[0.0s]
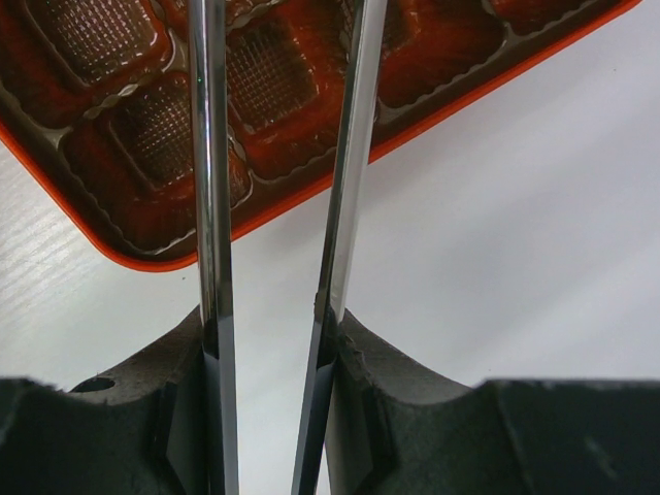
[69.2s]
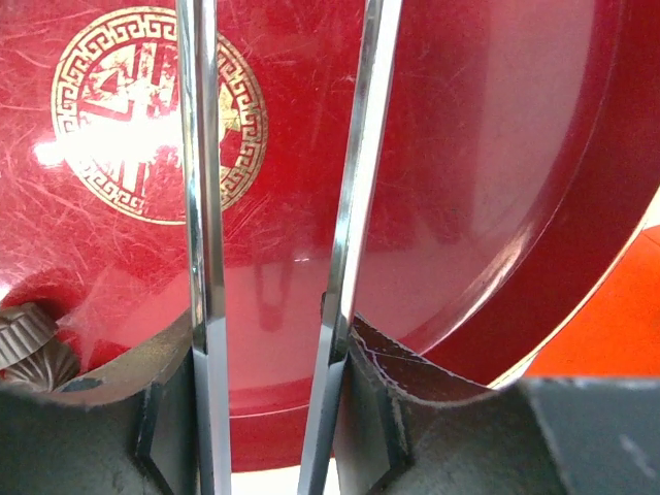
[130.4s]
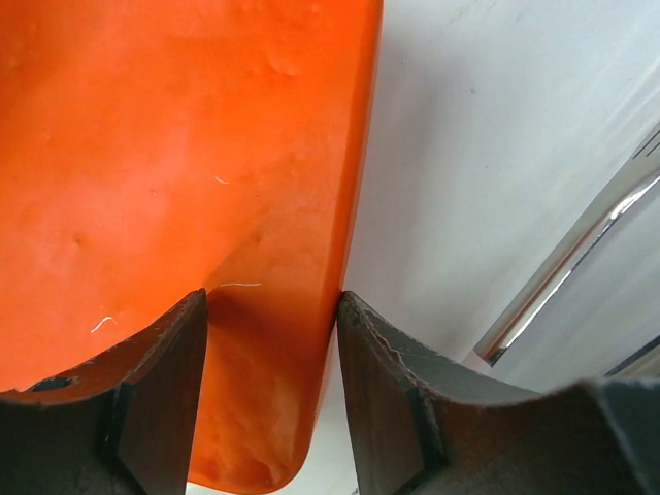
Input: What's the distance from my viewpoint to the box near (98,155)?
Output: It's about 156 mm away.
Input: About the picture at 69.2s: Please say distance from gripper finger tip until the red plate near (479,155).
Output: Something like 84 mm.
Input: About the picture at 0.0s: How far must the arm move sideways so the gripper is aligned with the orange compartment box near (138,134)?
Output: About 49 mm left.
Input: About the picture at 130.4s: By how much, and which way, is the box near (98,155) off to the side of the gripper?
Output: It's 60 mm left.
